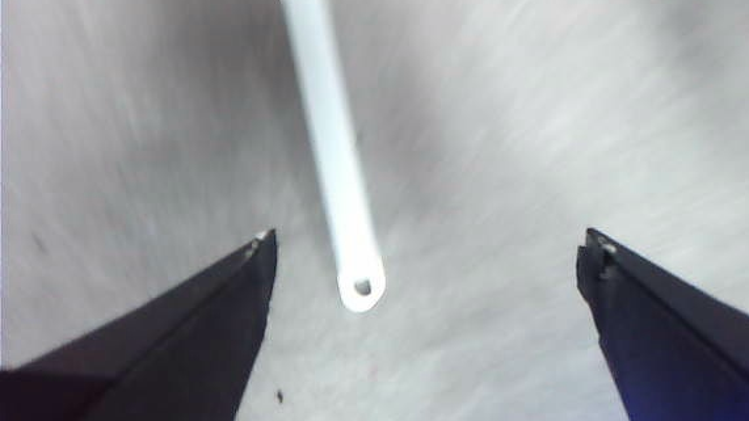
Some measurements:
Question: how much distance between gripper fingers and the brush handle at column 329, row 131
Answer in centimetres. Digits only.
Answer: 16.3

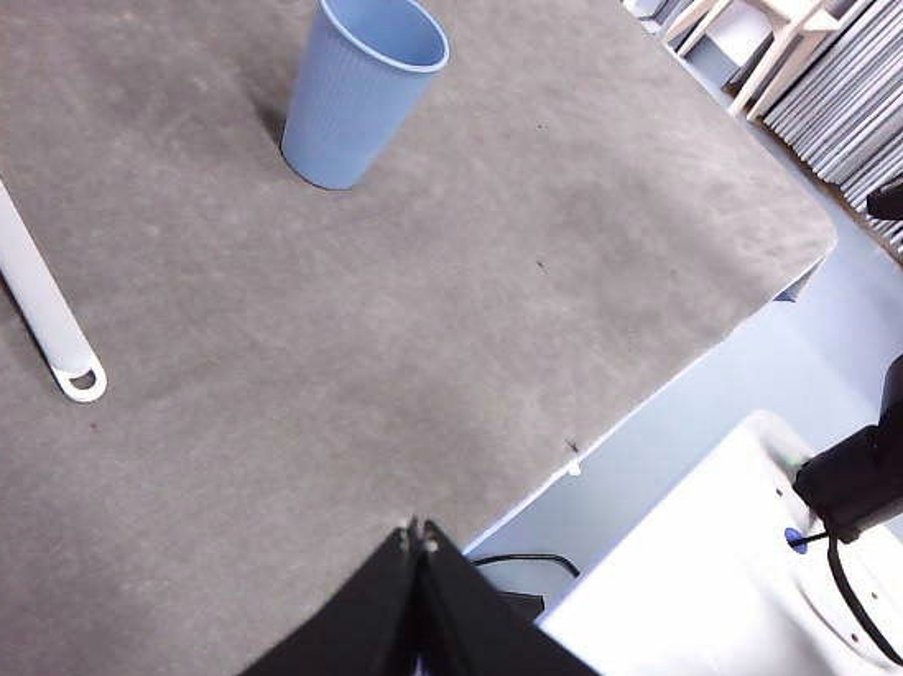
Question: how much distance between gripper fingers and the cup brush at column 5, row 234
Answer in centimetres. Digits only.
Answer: 30.3

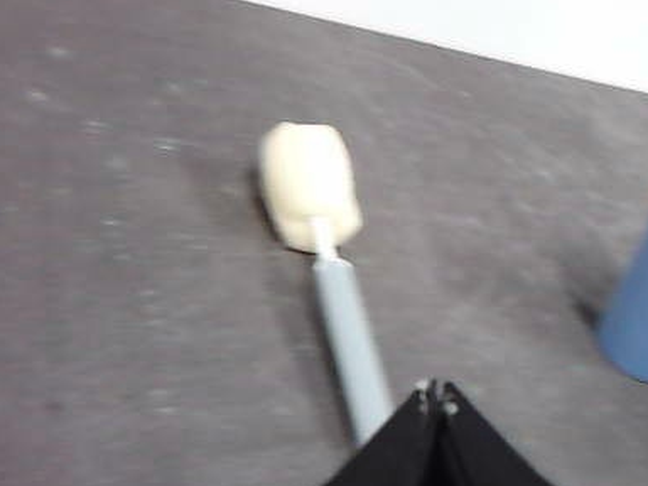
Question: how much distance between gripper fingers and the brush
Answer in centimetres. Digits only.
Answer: 29.2

